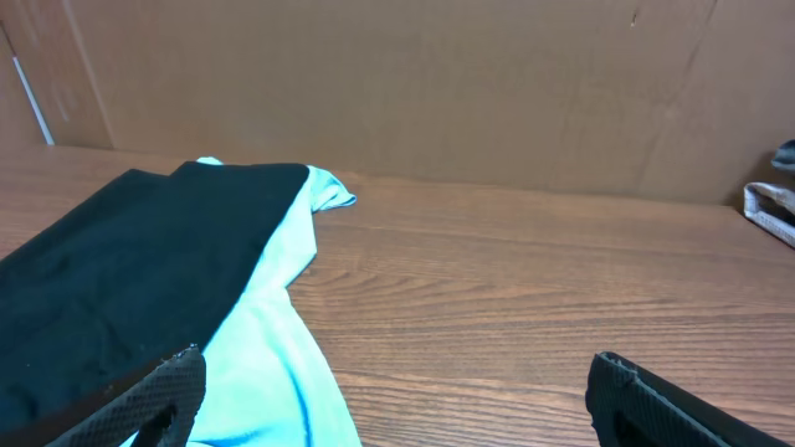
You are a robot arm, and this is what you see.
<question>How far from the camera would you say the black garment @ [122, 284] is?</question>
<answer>12.6 in</answer>
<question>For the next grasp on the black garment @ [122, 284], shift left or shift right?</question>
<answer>Left</answer>
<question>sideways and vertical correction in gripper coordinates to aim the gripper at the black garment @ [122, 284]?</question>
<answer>Left 8.7 in and down 4.4 in</answer>
